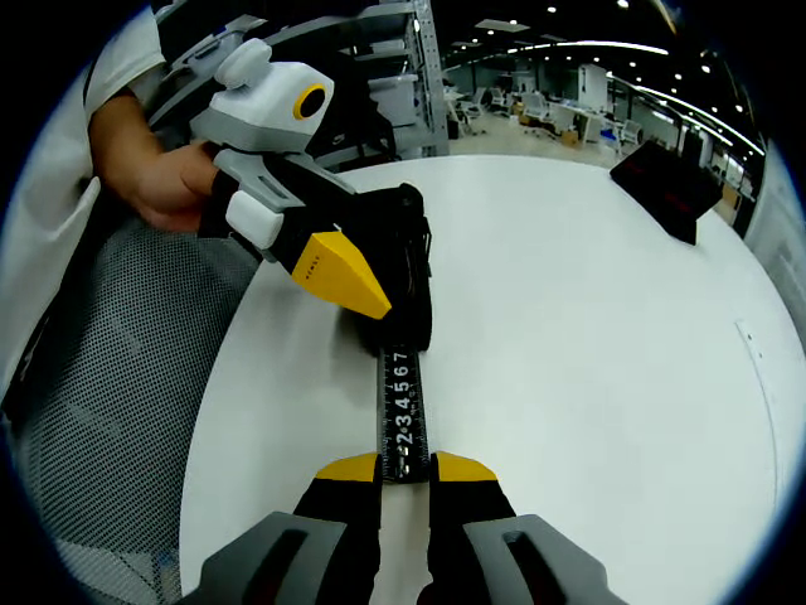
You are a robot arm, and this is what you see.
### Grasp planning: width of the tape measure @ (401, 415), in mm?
24mm.

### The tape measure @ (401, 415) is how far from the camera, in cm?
13.5cm.

